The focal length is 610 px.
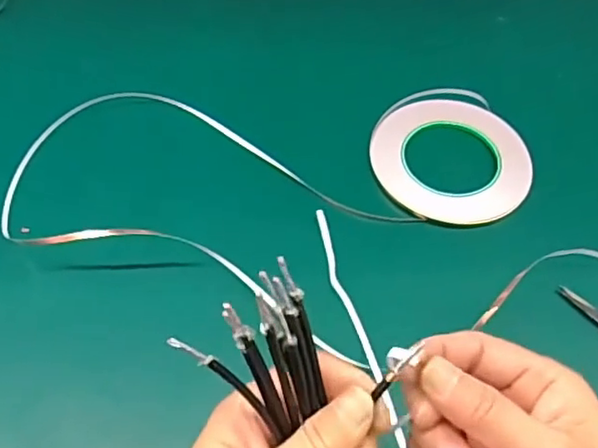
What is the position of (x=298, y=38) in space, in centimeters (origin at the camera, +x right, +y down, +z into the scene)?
(-0.1, -22.5, 73.7)

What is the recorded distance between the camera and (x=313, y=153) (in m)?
0.757

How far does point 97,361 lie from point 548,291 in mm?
319

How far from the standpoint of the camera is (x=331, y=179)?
2.478 ft

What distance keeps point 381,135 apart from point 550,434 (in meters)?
0.319

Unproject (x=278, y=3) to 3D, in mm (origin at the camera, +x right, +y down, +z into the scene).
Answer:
(-25, -265, 731)

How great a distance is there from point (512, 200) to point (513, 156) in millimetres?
43

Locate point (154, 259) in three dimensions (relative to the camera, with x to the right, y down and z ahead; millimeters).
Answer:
(-106, 26, 446)

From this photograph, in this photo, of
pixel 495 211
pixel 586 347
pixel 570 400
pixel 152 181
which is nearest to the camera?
pixel 570 400

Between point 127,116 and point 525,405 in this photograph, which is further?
point 127,116

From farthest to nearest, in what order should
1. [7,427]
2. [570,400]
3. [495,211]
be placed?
1. [495,211]
2. [7,427]
3. [570,400]

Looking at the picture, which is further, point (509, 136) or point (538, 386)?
point (509, 136)

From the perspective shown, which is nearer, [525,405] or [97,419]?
[525,405]

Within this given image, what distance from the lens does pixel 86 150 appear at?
50.3cm

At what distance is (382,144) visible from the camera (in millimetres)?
503

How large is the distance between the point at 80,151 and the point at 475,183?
12.75 inches

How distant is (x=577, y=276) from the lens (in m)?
0.442

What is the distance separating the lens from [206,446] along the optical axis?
0.795 feet

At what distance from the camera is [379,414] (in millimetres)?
239

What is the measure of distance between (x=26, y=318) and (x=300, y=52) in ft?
1.533

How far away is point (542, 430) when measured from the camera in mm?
228

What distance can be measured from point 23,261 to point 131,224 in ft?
0.378

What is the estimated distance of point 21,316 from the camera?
1.343 ft
